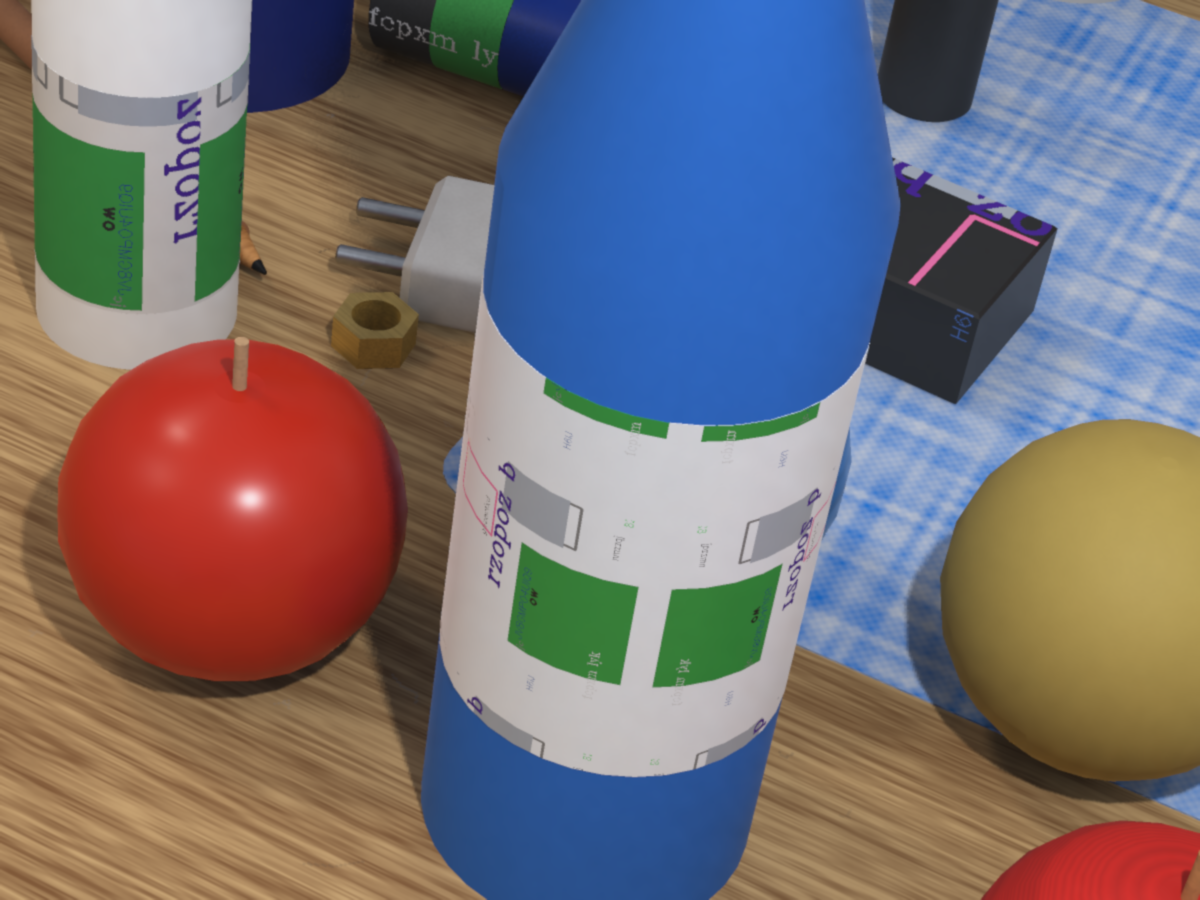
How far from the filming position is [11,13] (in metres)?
0.635

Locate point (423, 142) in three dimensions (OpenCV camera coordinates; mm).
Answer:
(-42, -74, 632)

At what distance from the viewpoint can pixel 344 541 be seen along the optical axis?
0.460 metres

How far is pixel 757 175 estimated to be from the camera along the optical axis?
36.1 cm

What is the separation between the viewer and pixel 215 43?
51.1 centimetres

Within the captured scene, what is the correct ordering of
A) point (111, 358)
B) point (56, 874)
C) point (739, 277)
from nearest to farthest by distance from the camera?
point (739, 277)
point (56, 874)
point (111, 358)

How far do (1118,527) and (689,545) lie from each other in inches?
3.85

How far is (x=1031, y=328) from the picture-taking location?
0.605 metres

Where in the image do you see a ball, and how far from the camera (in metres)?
(1085, 600), 0.456 metres

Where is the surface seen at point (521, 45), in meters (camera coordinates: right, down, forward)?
(-0.019, -0.097, 0.631)

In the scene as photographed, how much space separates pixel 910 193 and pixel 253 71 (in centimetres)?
15.9

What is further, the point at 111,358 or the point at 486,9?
the point at 486,9

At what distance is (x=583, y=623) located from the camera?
1.341 ft

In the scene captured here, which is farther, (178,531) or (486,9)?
(486,9)

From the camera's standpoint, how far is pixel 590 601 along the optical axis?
1.330ft

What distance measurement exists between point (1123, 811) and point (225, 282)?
21.4 centimetres

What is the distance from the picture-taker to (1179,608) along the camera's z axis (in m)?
0.454

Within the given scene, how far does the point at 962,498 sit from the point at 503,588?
16.9cm
